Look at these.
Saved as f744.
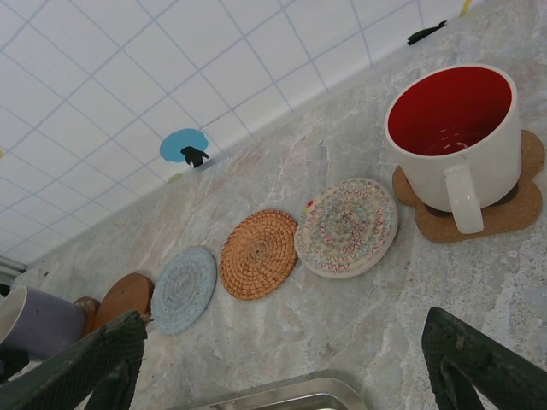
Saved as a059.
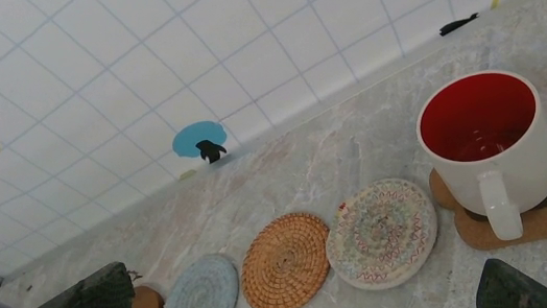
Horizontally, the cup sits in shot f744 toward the right.
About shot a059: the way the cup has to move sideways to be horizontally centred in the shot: left.
